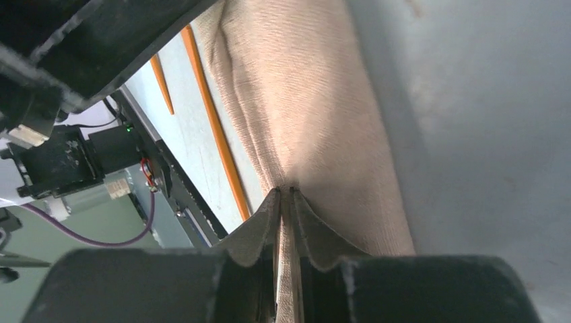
is point x=196, y=239 nearer to camera compared to point x=252, y=252
True or false?
Answer: False
Estimate depth: point x=496, y=67.
Answer: Roughly 70mm
Given 200mm, is point x=433, y=247 nearer the camera than that? True or false?
Answer: True
How much further from the camera does point x=83, y=136 appear to be than point x=229, y=44?
Answer: Roughly 243mm
